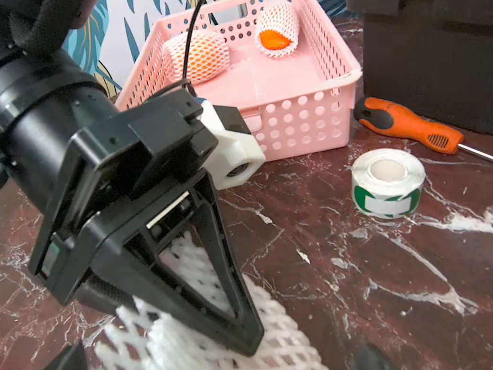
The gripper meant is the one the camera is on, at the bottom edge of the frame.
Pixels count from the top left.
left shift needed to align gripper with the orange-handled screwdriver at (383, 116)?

Nope.

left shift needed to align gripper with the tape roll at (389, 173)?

Nope.

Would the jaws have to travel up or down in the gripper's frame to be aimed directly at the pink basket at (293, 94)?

Up.

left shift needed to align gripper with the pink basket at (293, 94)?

Nope.

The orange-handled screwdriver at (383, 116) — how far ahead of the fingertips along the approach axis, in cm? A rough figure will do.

~25 cm.

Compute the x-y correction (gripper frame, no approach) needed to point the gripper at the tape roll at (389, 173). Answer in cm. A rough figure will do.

Right by 14 cm; down by 3 cm.

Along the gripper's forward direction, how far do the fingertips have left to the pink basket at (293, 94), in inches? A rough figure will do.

~9 in.

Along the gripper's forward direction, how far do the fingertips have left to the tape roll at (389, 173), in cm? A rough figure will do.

~18 cm.

